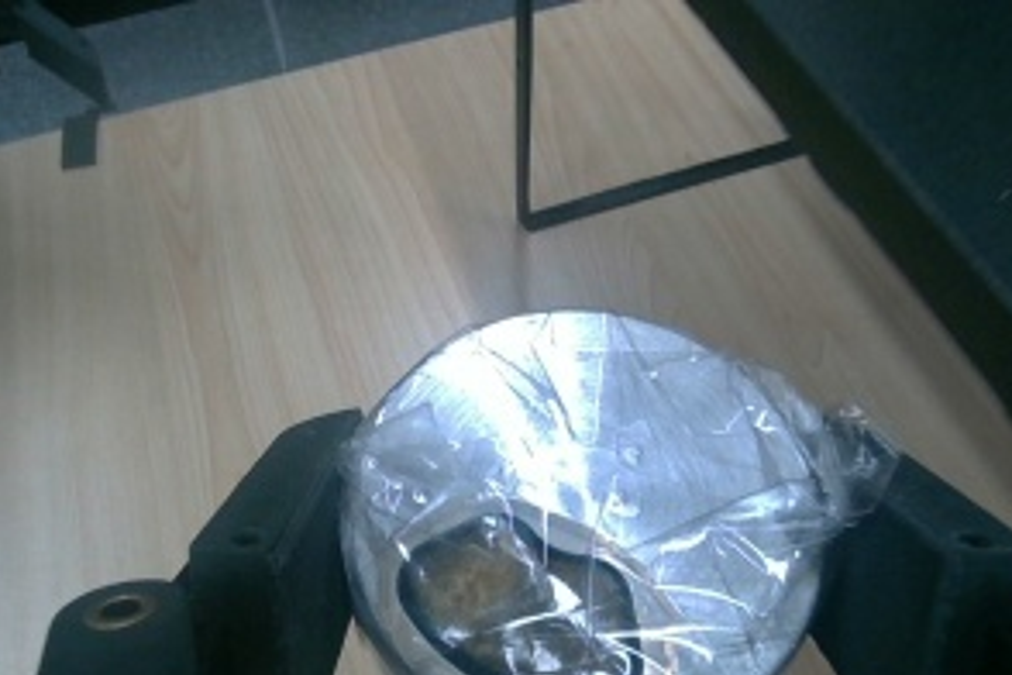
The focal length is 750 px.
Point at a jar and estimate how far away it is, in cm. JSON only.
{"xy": [586, 532], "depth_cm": 8.3}
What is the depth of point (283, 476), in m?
0.08
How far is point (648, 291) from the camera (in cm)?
47.9
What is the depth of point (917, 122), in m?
0.21
